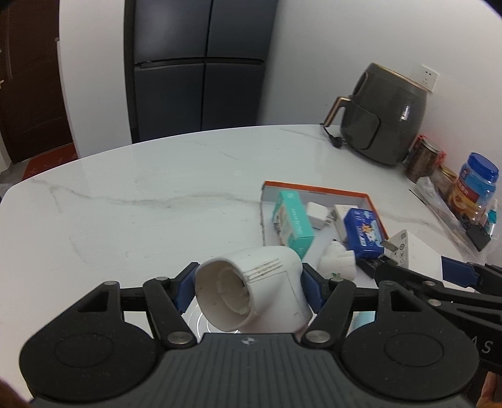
Query: In terms of real-world dimensions, which object is larger, the teal rectangular carton near <290, 220> or the dark grey air fryer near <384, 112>?
Result: dark grey air fryer
Query: If the teal rectangular carton near <290, 220> were pushed to the dark grey air fryer, would it move closer to the viewer or farther from the viewer?
Result: farther
Query: Moving the teal rectangular carton near <290, 220> toward the dark grey air fryer: is that a move to the left or to the right in this view?
Result: right
Query: Is the white plastic elbow fitting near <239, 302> closer to the camera or farther from it than the dark grey air fryer?
Result: closer
Query: Determine if the dark grey air fryer sits right or left of the white plastic elbow fitting in the picture.
Result: right
